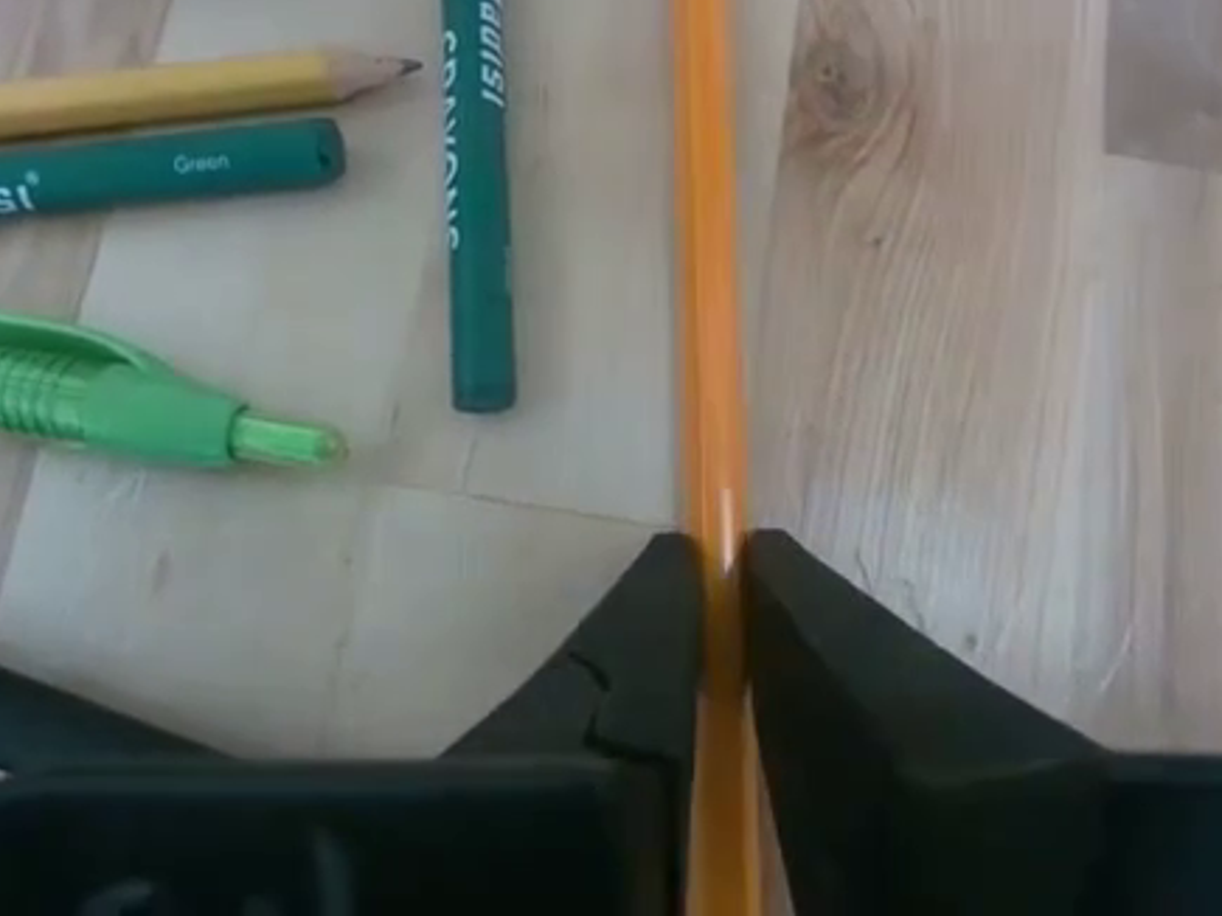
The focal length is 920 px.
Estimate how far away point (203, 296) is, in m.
0.117
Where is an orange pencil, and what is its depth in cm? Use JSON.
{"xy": [726, 790], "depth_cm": 10.5}
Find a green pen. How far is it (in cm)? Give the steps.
Pixel: (26, 377)
Opposite edges: (23, 433), (47, 320)
Apparent span = √((47 − 23)² + (433 − 320)²) = 116 px
True span ≈ 1.4 cm
Depth = focal length × true span / apparent span = 920 × 1.4 / 116 = 11.1 cm
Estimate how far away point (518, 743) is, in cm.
6.0
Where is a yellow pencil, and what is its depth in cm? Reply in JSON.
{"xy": [122, 99], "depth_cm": 11.8}
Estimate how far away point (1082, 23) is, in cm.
12.5
